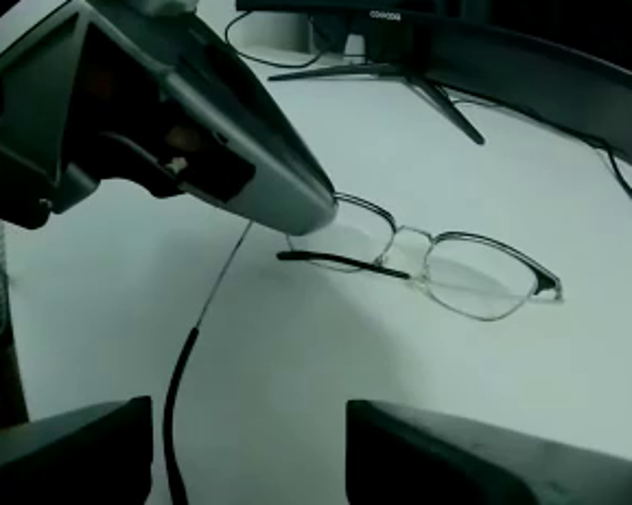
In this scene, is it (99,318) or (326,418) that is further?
(99,318)

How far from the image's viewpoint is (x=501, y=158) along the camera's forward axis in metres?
0.336

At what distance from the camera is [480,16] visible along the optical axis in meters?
0.316

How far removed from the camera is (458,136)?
368mm

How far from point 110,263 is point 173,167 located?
136 millimetres

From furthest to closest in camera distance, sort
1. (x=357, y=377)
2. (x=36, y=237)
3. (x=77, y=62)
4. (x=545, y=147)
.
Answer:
1. (x=545, y=147)
2. (x=36, y=237)
3. (x=357, y=377)
4. (x=77, y=62)

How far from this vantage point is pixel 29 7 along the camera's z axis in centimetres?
5.8

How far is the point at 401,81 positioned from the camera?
0.505 meters

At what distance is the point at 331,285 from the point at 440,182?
0.159m

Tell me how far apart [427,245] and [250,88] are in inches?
6.21

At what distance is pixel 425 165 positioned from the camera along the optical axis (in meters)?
0.316

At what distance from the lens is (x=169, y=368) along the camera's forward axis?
0.158 m

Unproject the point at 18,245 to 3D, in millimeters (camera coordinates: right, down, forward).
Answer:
(-253, -3, 215)

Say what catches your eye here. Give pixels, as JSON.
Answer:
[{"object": "glasses", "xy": [477, 269]}]

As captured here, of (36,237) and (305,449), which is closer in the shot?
(305,449)

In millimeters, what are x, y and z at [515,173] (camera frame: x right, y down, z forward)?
(200, -75, 315)

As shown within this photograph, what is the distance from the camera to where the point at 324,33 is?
0.487 m

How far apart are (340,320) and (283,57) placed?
0.614 meters
